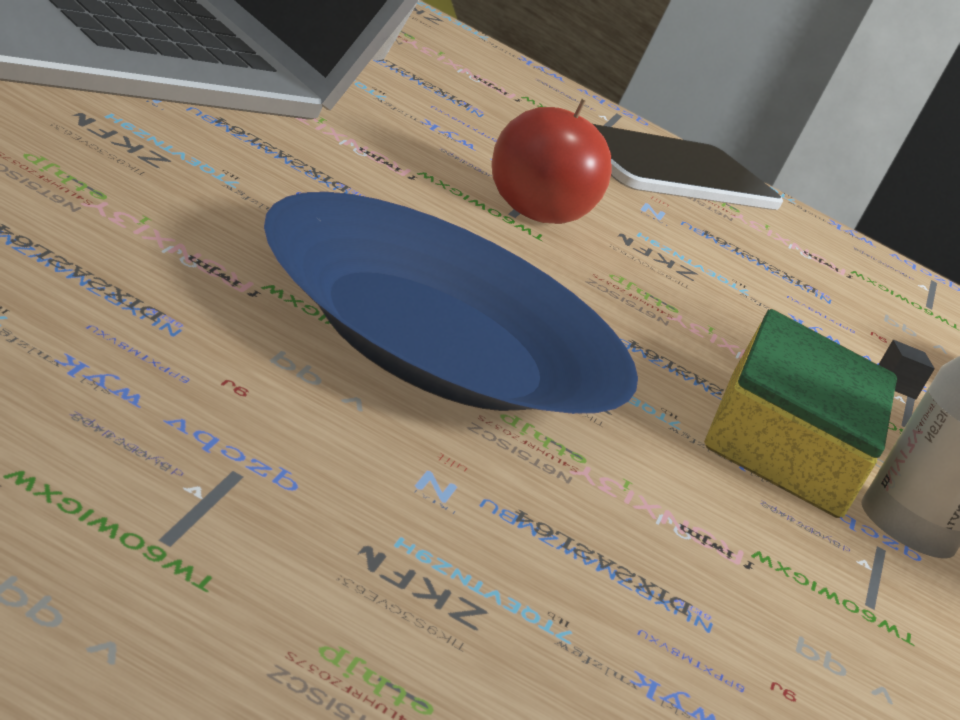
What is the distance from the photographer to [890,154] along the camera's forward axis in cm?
233.6

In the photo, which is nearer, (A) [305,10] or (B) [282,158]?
(B) [282,158]

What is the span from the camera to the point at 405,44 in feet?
4.057

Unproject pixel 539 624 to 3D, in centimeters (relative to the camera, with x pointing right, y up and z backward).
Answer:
(2.0, -8.9, -69.2)

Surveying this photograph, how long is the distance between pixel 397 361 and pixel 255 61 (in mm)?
304

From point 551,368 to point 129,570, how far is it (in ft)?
0.986

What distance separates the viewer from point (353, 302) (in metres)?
0.851

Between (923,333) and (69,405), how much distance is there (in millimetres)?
633

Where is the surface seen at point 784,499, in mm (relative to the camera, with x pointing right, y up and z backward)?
(129, -59, -879)

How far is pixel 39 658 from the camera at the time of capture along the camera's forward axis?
557 mm

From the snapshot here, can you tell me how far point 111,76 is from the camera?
3.086 feet

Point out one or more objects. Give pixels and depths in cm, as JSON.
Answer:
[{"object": "sponge", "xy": [804, 414], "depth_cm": 87.3}, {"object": "block", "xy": [907, 368], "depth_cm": 106.3}]

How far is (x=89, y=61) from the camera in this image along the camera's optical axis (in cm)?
93.9

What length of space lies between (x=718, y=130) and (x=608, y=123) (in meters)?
2.313

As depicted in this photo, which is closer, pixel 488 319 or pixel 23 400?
pixel 23 400

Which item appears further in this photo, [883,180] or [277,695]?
[883,180]

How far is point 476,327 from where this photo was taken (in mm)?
885

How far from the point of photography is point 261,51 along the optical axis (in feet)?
3.485
